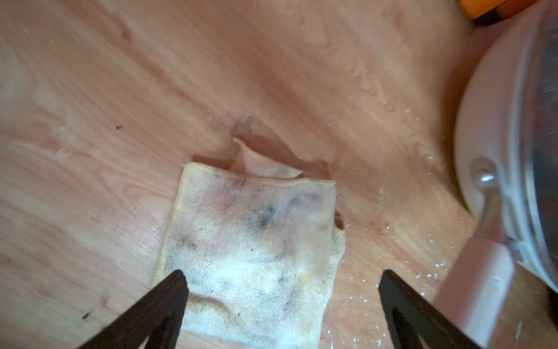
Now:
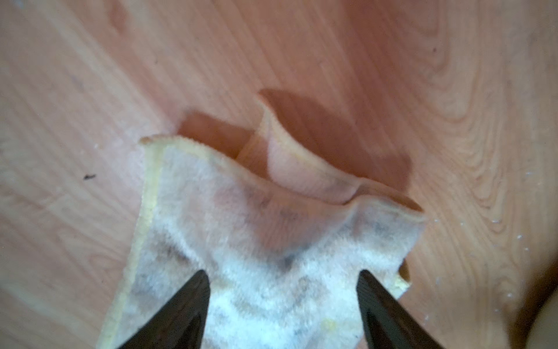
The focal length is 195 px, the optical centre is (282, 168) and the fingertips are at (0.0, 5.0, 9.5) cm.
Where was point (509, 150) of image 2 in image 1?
[366, 57]
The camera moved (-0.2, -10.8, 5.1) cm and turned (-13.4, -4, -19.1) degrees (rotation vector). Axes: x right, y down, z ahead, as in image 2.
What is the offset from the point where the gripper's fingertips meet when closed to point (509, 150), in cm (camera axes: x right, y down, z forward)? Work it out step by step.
Same point in image 1: (366, 57)
Lens distortion: small, but non-square pixels can throw off triangulation
Depth ≈ 12.4 cm
Right of the camera = (x − centre x) × depth / focal length = (509 − 282) × 12.4 / 195 = 14.4 cm
Down from the camera = (y − centre y) × depth / focal length = (150 − 168) × 12.4 / 195 = -1.1 cm
Offset = (right, down, depth) − fingertips = (14.4, -1.1, 12.4) − (0.0, 5.0, 9.5) = (14.4, -6.1, 2.9) cm
Between the fingers? no
